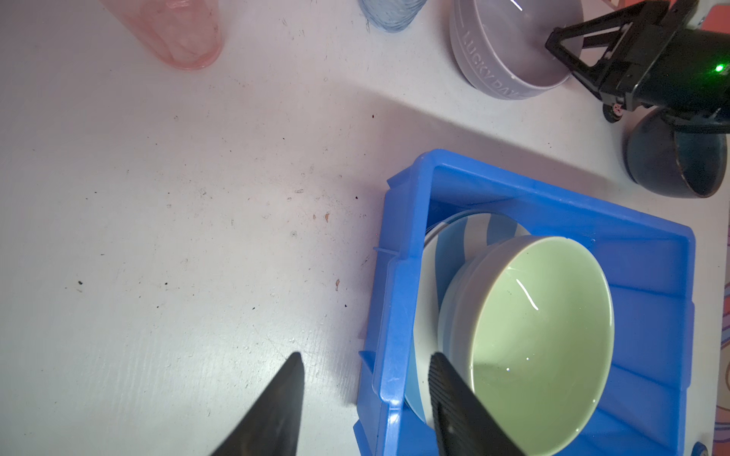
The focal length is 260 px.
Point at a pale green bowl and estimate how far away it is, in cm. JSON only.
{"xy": [526, 317], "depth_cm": 23.9}
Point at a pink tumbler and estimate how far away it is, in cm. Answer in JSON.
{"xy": [186, 46], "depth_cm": 21.6}
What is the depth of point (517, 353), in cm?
23.8
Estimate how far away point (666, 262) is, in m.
0.303
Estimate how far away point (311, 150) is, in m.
0.250
